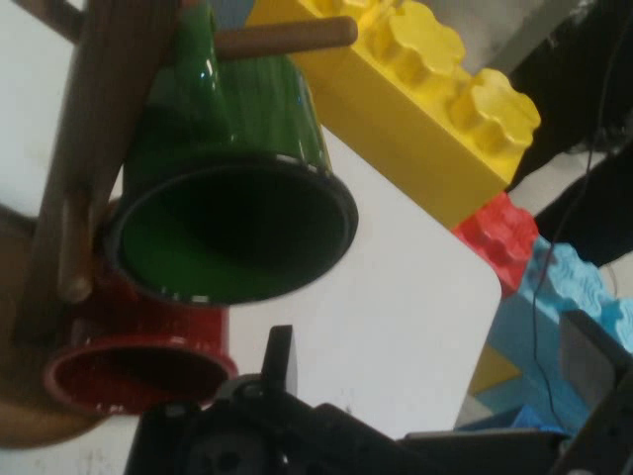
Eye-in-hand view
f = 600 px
* **real distance the surface at column 218, row 317 to the surface at column 451, row 267 (mm):** 328
* **depth at the surface at column 192, row 23 (mm):** 187
* **d(the surface at column 48, row 230, the surface at column 588, row 211) (mm):** 968
* **est. distance the surface at column 192, row 23 to the surface at column 8, row 250 (mm):** 264
* **depth at the surface at column 588, row 211 (mm):** 1031
* **closest between the surface at column 48, row 230 and the surface at column 8, row 250:** surface at column 48, row 230
